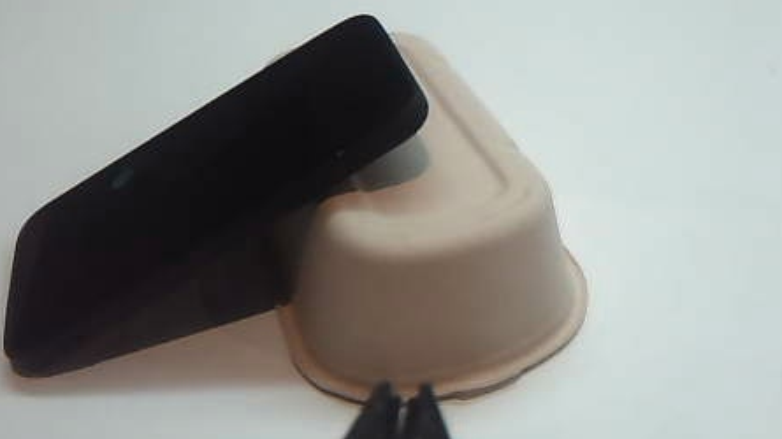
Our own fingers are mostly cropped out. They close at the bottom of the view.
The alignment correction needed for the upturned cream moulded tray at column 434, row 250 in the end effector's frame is 0.009 m to the left and 0.091 m down.
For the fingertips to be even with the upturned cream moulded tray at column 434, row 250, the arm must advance 0.132 m.
